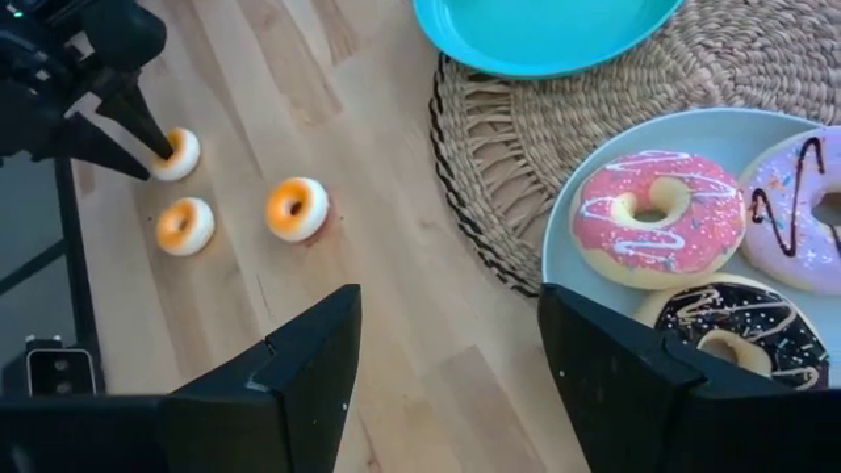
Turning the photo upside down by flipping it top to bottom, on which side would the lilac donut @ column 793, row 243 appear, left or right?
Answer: Right
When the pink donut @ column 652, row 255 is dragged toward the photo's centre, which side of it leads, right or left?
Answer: Left
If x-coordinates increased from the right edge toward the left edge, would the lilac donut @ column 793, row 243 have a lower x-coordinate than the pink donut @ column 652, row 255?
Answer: Yes
